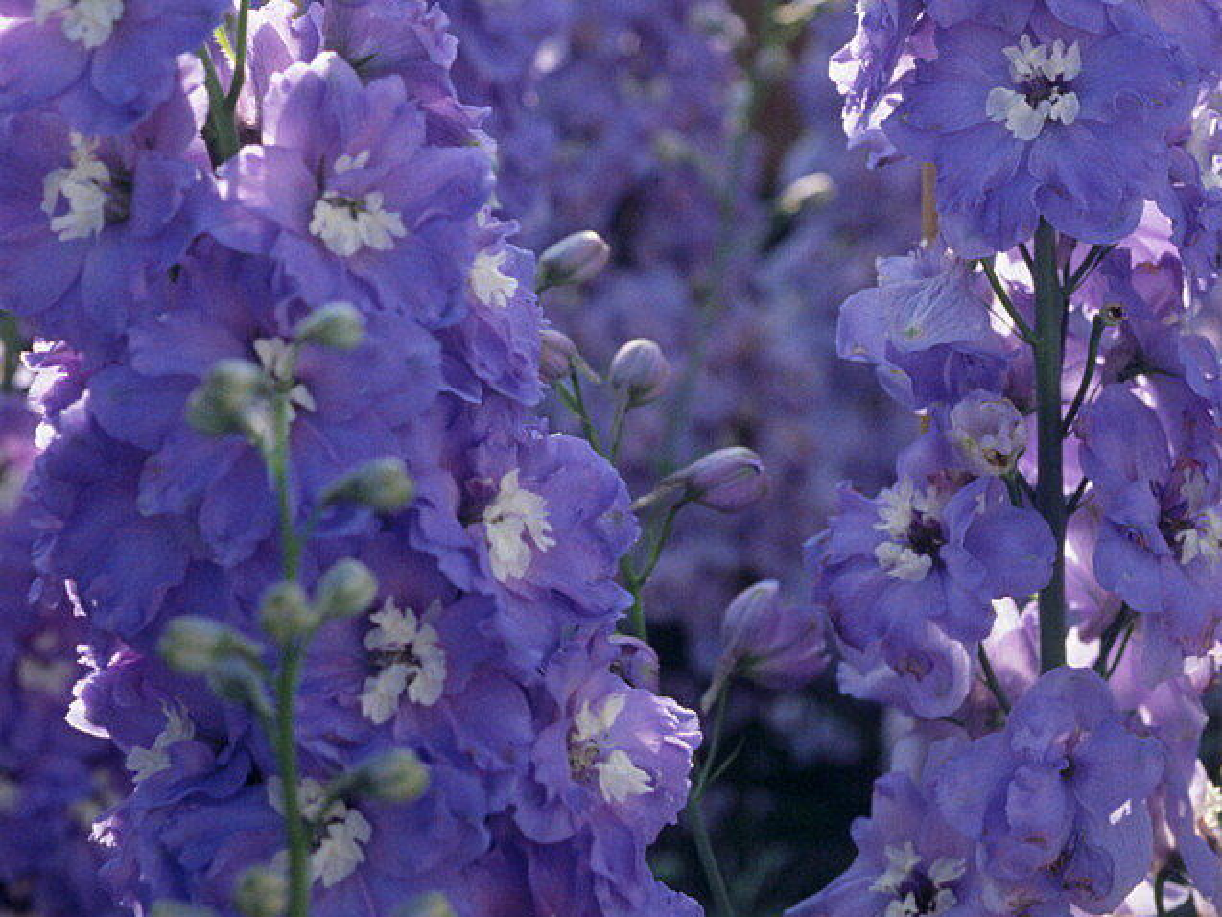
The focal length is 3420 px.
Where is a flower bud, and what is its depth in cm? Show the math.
Location: (770, 641)
Edges: (718, 662), (822, 622)
Size in pixels = √((822 - 718)² + (662 - 622)²) = 111 px
Physical size ≈ 3.0 cm
Distance = focal length · physical size / size in pixels = 3420 · 3.0 / 111 = 92.4 cm
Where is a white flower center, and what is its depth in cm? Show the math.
Location: (401, 662)
Edges: (382, 726), (411, 609)
Size in pixels = √((411 - 382)² + (726 - 609)²) = 121 px
Physical size ≈ 2.6 cm
Distance = focal length · physical size / size in pixels = 3420 · 2.6 / 121 = 73.5 cm
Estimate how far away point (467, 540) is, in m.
0.738
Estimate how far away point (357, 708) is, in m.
0.742
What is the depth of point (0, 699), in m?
1.030
